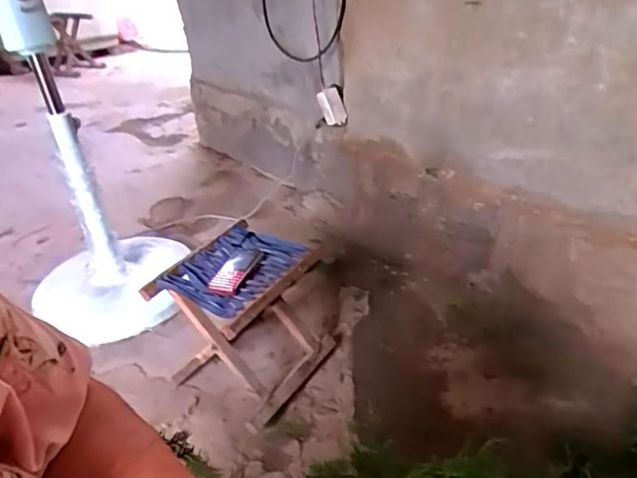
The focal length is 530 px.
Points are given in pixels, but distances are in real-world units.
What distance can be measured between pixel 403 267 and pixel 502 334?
0.276 m

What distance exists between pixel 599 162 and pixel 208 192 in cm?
110.7

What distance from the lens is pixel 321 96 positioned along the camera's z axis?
1.297m

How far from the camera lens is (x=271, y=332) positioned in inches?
44.58

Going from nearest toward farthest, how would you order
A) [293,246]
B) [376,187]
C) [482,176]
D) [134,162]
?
[293,246]
[482,176]
[376,187]
[134,162]

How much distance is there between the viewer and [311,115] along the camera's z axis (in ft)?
4.575

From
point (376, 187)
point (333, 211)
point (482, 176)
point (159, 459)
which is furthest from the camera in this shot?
point (333, 211)

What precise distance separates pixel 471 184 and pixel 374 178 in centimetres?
27.7

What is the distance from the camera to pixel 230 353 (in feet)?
3.131

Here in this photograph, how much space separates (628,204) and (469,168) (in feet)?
1.024

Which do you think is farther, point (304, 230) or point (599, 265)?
point (304, 230)

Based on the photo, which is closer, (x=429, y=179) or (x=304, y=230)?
(x=429, y=179)

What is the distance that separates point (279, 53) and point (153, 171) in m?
0.714

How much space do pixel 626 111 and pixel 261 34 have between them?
0.907 m

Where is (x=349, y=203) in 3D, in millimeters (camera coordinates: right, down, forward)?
(80, -94, 1399)

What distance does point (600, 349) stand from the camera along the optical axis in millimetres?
998

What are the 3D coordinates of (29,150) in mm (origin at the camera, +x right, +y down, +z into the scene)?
(-1103, -339, 2034)

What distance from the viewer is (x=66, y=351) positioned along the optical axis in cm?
30.4

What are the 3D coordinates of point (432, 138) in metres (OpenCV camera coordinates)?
(0.255, -0.224, 1.187)

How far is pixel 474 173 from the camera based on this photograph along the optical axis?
1.118 m

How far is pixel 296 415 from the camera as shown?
97.1 centimetres

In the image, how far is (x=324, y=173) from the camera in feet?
4.934

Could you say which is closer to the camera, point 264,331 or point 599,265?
point 599,265
